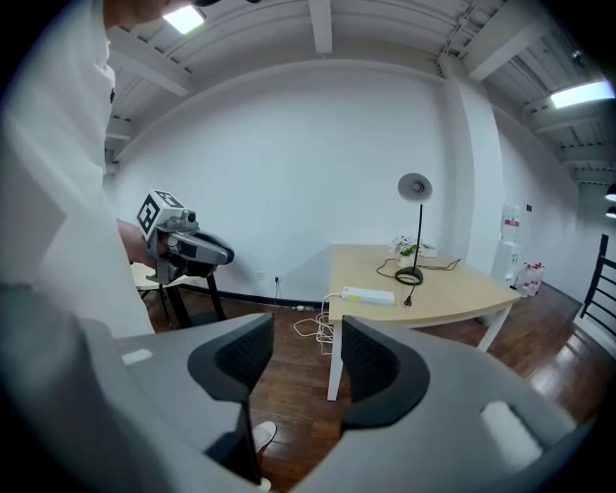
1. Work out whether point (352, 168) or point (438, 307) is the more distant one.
Point (352, 168).
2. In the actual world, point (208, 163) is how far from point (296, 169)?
1.02 m.
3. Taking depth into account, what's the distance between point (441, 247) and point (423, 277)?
0.98 m.
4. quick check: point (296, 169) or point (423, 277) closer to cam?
Point (423, 277).
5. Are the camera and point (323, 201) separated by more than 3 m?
No.
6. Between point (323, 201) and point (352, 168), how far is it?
0.39 m.
